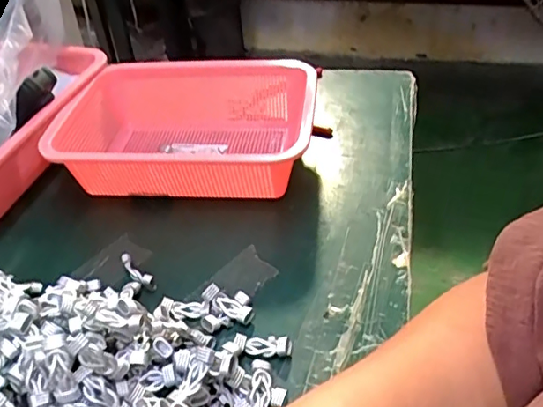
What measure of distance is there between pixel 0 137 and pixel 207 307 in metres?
0.282

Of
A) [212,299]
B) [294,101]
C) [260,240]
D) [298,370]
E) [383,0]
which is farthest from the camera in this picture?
[383,0]

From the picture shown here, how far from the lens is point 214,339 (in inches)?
16.68

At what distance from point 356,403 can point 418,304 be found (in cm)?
111.8

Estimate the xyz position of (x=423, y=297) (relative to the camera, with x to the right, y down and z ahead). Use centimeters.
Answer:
(36.9, 22.8, 132.6)

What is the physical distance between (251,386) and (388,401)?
5.96 inches

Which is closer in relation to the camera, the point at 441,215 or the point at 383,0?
the point at 441,215

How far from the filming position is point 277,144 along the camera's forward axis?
0.619 m

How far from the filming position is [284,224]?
1.732ft

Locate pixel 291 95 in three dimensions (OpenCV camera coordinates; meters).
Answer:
(0.023, -0.124, 0.624)

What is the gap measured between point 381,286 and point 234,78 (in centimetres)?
31.2

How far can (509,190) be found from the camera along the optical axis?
4.476 ft

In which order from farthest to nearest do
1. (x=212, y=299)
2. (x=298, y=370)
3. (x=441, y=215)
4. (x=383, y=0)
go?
1. (x=383, y=0)
2. (x=441, y=215)
3. (x=212, y=299)
4. (x=298, y=370)

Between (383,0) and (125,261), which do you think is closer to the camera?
(125,261)

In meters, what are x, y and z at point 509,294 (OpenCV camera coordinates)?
(0.127, 0.049, 0.291)

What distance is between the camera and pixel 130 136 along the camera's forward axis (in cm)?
65.1

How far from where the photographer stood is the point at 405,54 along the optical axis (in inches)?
81.91

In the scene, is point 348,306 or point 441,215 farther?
point 441,215

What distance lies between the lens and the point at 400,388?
264 mm

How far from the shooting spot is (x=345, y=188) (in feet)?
1.842

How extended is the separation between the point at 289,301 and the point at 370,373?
193 millimetres

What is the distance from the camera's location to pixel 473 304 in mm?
307

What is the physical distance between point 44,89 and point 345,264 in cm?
35.5
